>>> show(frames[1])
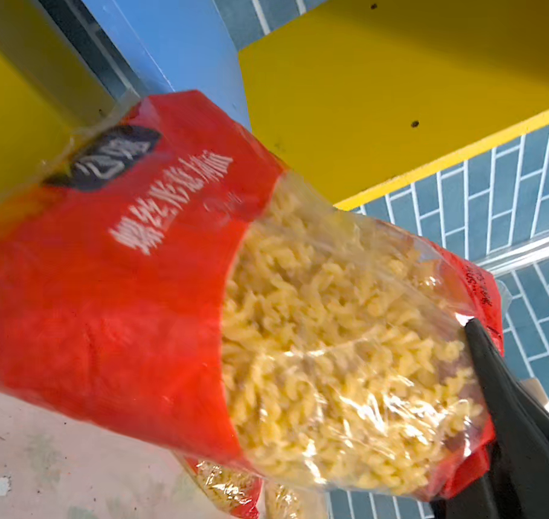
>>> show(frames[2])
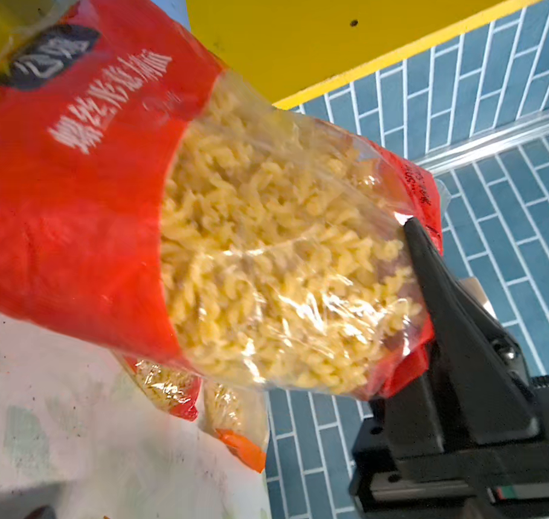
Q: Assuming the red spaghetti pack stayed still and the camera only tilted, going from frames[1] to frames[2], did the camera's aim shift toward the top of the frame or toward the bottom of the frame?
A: toward the bottom of the frame
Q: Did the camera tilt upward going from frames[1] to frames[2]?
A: no
